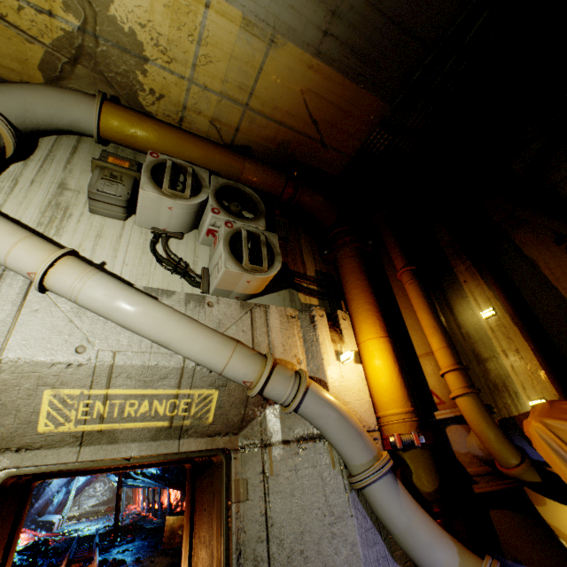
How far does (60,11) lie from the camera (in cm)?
343

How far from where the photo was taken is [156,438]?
9.25 ft

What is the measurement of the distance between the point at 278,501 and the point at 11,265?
10.8ft

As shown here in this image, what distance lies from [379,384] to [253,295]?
1.99m

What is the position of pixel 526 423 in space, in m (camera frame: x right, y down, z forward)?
(2.41, 1.39, 2.81)

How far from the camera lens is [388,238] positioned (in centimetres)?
460

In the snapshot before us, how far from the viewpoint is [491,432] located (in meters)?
2.90

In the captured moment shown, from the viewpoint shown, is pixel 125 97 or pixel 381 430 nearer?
pixel 381 430

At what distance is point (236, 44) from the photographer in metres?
3.88

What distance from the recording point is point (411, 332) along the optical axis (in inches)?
167

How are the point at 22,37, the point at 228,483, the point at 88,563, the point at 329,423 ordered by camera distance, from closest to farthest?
the point at 329,423 < the point at 228,483 < the point at 22,37 < the point at 88,563

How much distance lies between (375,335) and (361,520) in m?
2.02

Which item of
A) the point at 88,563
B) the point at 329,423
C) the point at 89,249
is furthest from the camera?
the point at 88,563

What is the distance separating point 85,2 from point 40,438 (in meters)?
4.78

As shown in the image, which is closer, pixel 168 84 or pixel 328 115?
pixel 168 84

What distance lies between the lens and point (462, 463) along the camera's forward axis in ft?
11.0

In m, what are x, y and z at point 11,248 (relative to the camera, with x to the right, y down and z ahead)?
(-2.27, -0.29, 2.38)

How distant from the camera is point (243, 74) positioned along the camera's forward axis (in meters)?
4.19

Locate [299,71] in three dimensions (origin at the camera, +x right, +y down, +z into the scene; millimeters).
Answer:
(245, -3166, 4230)

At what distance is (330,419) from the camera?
280cm

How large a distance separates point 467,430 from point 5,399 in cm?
467

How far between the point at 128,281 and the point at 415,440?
12.0 ft

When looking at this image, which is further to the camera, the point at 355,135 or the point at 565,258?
the point at 355,135
